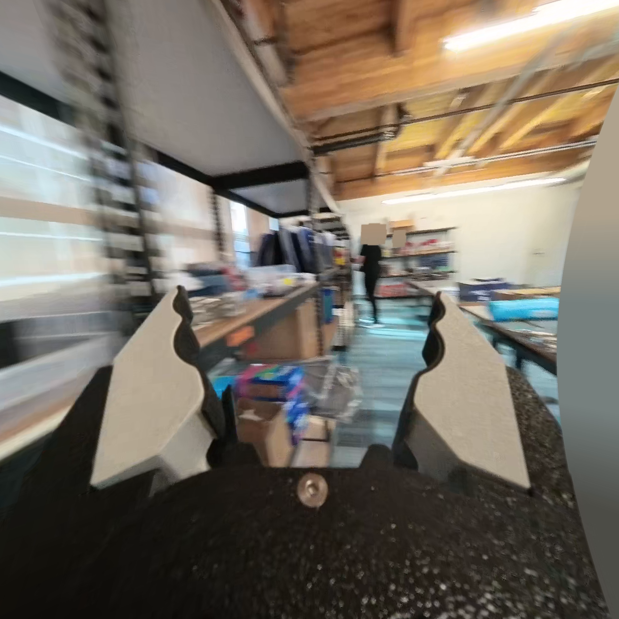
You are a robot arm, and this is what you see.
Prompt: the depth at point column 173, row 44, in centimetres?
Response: 57.9 centimetres.

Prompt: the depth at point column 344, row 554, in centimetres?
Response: 4.2 centimetres.

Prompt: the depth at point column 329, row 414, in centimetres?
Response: 107.8 centimetres.

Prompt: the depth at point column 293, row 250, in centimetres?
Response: 157.8 centimetres.

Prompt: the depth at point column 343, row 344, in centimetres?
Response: 370.9 centimetres.

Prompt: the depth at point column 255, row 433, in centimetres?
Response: 78.1 centimetres.

